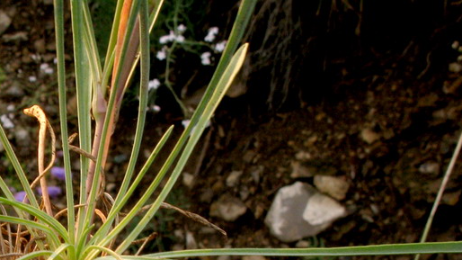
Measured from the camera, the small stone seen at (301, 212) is 49 cm away.
